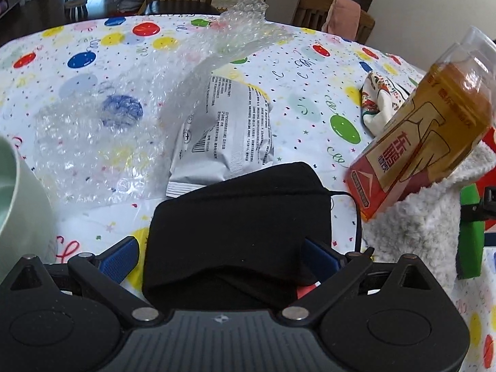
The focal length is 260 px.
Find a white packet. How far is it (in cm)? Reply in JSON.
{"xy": [226, 130], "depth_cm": 17.9}
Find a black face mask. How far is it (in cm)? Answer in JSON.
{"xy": [240, 209], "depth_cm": 15.2}
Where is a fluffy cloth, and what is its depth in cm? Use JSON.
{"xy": [421, 209], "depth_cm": 14.4}
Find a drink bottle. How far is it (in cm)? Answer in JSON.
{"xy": [428, 127], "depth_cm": 12.5}
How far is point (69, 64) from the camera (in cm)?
25.9
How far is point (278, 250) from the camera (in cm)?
14.4
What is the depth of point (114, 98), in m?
0.231
